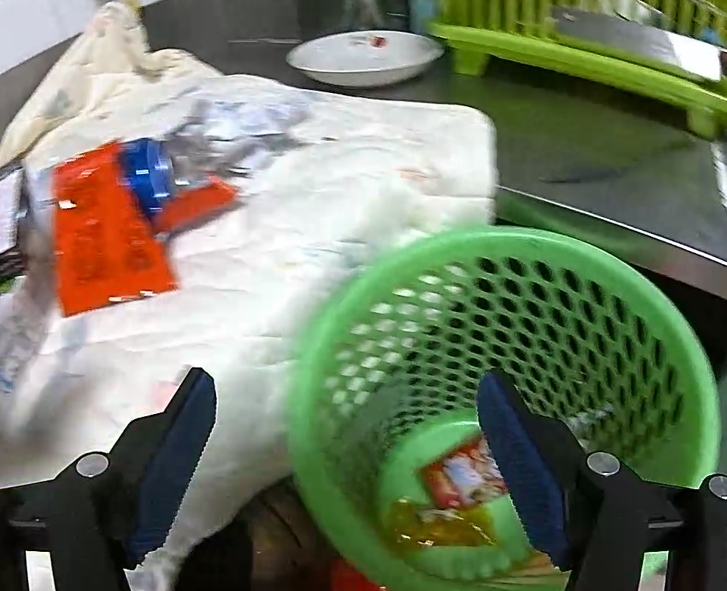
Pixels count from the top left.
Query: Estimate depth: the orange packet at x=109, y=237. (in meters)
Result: 0.245 meters
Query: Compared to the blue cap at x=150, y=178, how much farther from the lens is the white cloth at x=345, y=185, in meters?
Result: 0.048 meters
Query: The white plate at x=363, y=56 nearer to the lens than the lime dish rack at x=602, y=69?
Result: no
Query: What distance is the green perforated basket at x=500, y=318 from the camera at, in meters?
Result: 0.383 meters
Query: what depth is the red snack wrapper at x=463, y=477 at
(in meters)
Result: 0.390 meters
